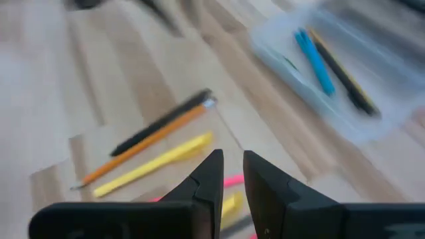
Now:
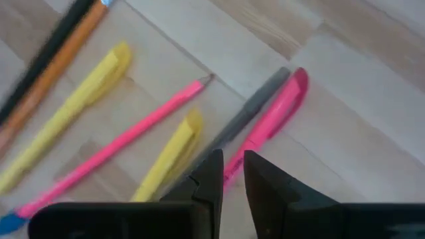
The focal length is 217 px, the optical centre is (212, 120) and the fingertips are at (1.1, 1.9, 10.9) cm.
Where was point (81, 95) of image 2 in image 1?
[171, 155]
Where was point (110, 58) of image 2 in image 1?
[199, 139]
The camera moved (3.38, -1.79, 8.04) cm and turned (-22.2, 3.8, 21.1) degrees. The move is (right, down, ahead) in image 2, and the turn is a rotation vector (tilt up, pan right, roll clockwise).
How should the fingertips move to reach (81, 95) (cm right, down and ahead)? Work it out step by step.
In image 1: (171, 155)
Lens distortion: small
Corrected for the turn = (171, 155) rotated by (22.2, -3.8, -21.1) degrees = (156, 87)
Disparity in x = 156 - 81 = 75 px
Pixels from centre = 156 - 212 = -56 px
Depth = (focal length × move right - pixels from centre × move ahead) / disparity = (217 × 3.38 - (-56) × 8.04) / 75 = (733.46 - (-450.24)) / 75 = 1183.7 / 75 = 15.8 cm
Right of the camera = (x - centre x) × depth / focal length = (81 - 212) × 15.8 / 217 = -9.5 cm
Down from the camera = (y - centre y) × depth / focal length = (95 - 120) × 15.8 / 217 = -1.8 cm
From the fingertips = (right, down, depth) - fingertips = (-9.5, -1.8, 15.8) - (1.1, 1.9, 10.9) = (-10.6, -3.7, 4.9) cm
Between the fingers? no
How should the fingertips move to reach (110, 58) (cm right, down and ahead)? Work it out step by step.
In image 1: (199, 139)
Lens distortion: small
Corrected for the turn = (199, 139) rotated by (22.2, -3.8, -21.1) degrees = (176, 61)
Disparity in x = 176 - 110 = 66 px
Pixels from centre = 176 - 212 = -36 px
Depth = (focal length × move right - pixels from centre × move ahead) / disparity = (217 × 3.38 - (-36) × 8.04) / 66 = (733.46 - (-289.44)) / 66 = 1022.9 / 66 = 15.5 cm
Right of the camera = (x - centre x) × depth / focal length = (110 - 212) × 15.5 / 217 = -7.3 cm
Down from the camera = (y - centre y) × depth / focal length = (58 - 120) × 15.5 / 217 = -4.4 cm
From the fingertips = (right, down, depth) - fingertips = (-7.3, -4.4, 15.5) - (1.1, 1.9, 10.9) = (-8.4, -6.3, 4.6) cm
Between the fingers? no
